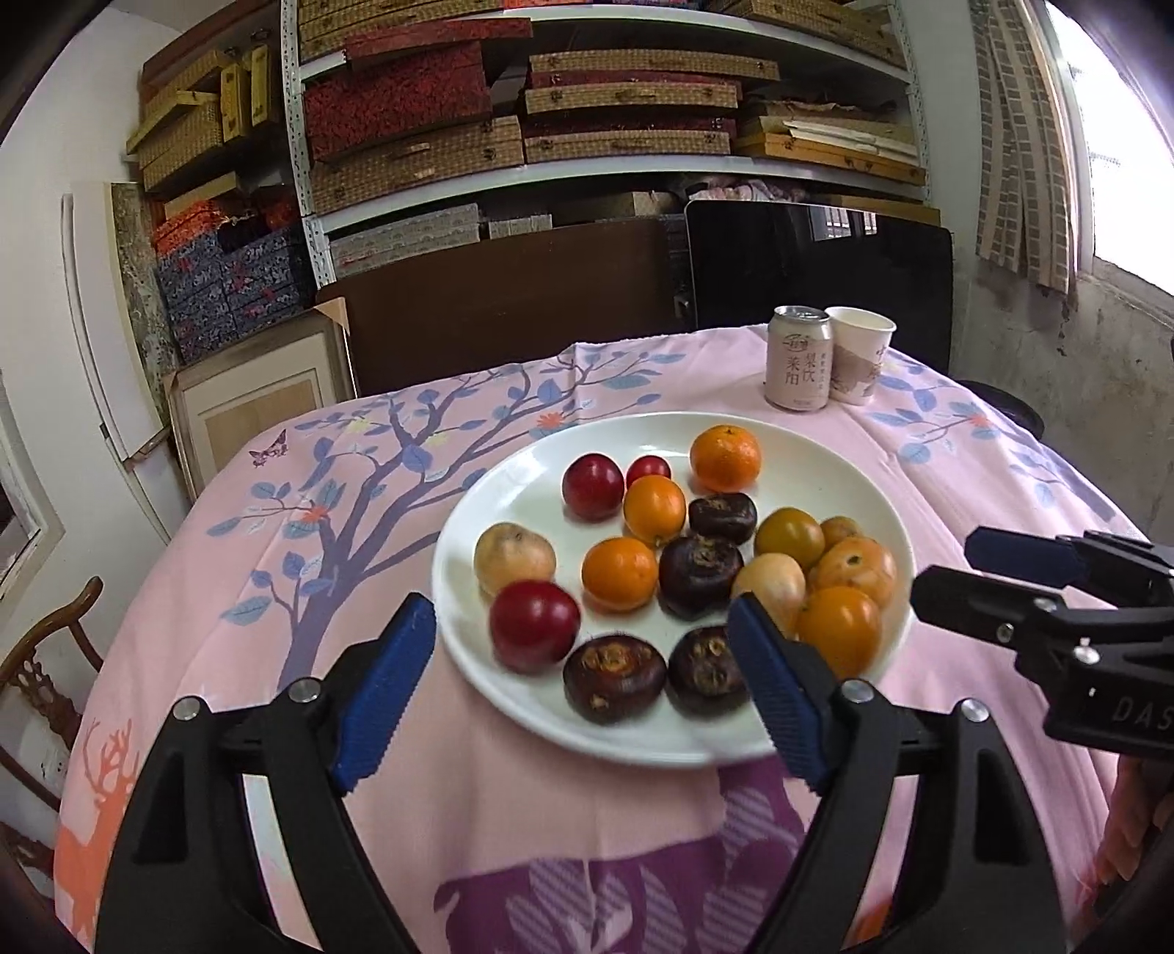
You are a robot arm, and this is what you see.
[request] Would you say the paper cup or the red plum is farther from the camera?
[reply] paper cup
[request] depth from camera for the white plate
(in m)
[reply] 0.265
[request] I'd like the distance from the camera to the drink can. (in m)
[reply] 0.356
